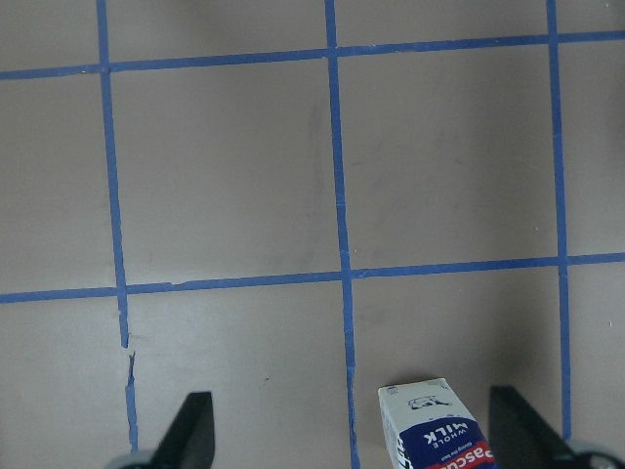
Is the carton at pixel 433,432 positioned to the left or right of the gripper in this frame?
right
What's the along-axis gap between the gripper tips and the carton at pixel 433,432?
206 millimeters
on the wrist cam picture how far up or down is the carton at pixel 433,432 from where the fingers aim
126 millimeters down
